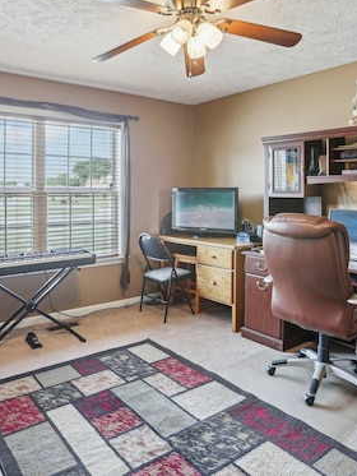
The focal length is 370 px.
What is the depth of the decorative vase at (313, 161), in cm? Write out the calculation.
Edges: (314, 146), (312, 175)
Actual size ≈ 24.8 cm
Size in pixels = √((314 − 312)² + (175 − 146)²) = 29 px
Distance from the camera = focal length × actual size / size in pixels = 370 × 24.8 / 29 = 316.4 cm
